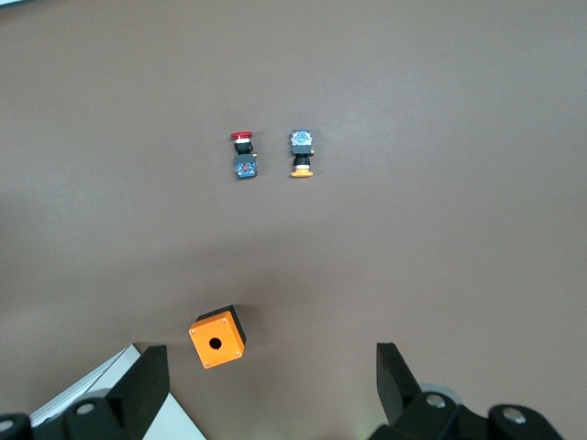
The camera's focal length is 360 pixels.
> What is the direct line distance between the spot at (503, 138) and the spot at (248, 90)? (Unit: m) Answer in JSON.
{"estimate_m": 0.462}
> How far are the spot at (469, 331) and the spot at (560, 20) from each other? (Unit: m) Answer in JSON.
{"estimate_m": 0.570}
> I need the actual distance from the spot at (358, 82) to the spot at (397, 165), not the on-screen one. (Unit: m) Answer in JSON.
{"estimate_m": 0.160}
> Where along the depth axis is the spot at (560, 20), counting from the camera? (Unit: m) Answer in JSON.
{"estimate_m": 0.600}
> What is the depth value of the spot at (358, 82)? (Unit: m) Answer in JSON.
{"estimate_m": 0.617}
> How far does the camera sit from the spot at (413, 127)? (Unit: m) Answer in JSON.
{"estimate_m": 0.626}
